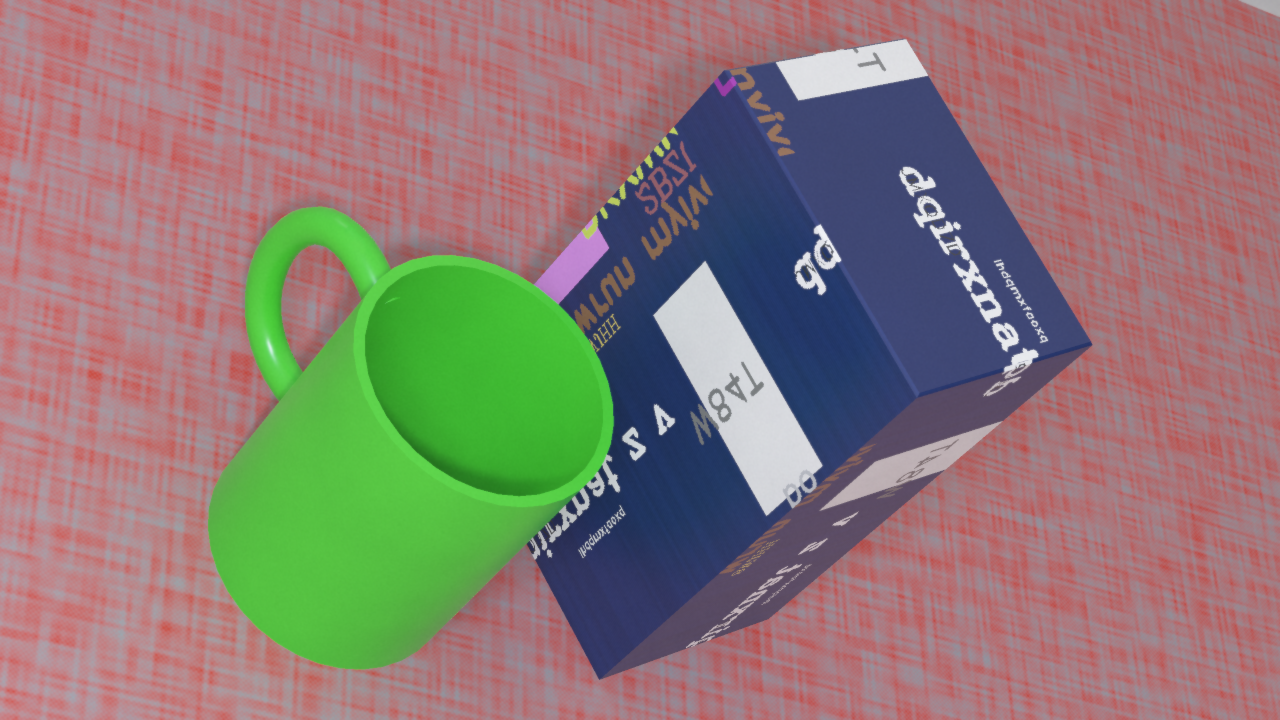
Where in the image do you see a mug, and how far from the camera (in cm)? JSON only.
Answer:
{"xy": [350, 487], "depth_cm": 69.3}

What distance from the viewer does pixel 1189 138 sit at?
3.499 ft

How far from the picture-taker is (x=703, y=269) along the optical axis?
0.724m

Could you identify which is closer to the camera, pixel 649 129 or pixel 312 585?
pixel 312 585

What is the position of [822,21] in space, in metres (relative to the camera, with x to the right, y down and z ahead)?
(0.064, -0.118, 0.992)

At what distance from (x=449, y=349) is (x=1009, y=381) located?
0.148 meters

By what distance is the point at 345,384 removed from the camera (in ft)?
2.253

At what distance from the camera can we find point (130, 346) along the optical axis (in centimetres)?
76.7

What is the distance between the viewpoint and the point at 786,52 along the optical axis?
3.191 feet

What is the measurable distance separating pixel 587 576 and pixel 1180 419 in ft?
0.926

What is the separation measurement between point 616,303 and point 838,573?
0.148 m

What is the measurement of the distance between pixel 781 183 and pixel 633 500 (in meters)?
0.110

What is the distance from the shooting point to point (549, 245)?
86.7 centimetres

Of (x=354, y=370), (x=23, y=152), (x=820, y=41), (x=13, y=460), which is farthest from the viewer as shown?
(x=820, y=41)

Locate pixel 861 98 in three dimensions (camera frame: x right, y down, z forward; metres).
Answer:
(0.057, -0.067, 0.724)

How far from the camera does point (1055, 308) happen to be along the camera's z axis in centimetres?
72.0

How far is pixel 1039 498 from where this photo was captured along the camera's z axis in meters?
0.920

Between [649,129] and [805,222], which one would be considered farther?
[649,129]
